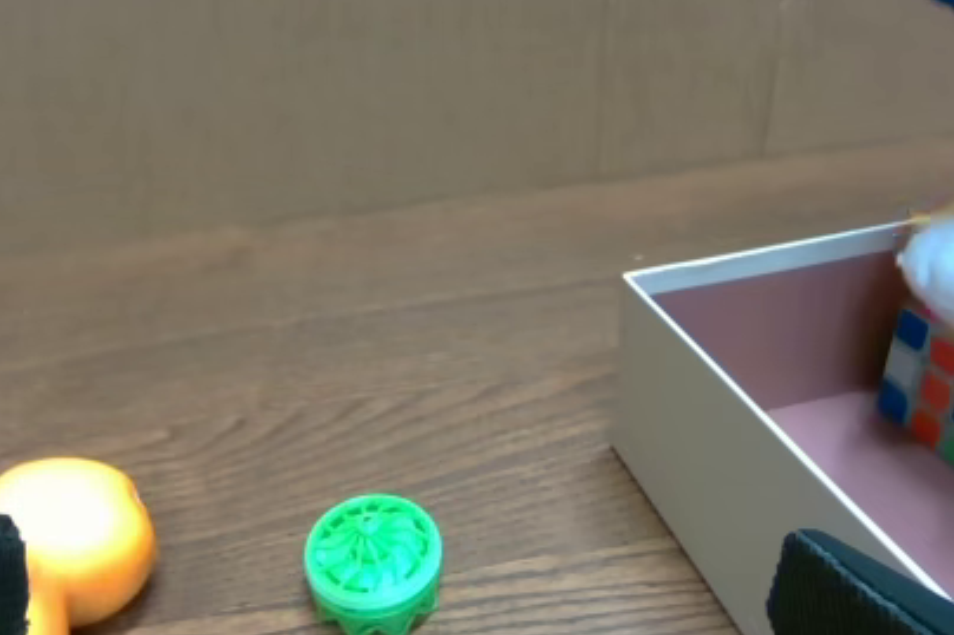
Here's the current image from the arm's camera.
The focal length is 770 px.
Input: Suppose a robot drags the orange toy a little to the right. Relative to the image, is that away from the centre or toward the centre?
Output: toward the centre
Input: If someone looked at this image through the back of the sheet, on which side of the green round cap near (371,541) would they see the orange toy, right or left?
Output: right
Input: Which way does the box near (756,444) travel if it's shoved outward, away from the photo's middle, right or left?
Output: right
